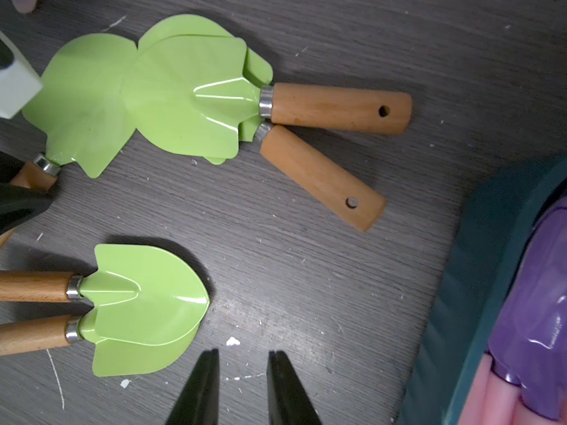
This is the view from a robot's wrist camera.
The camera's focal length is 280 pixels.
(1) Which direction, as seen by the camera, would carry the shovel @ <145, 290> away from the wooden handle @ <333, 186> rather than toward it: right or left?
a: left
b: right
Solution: a
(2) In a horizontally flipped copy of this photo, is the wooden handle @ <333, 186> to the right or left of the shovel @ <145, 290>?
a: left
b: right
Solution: a
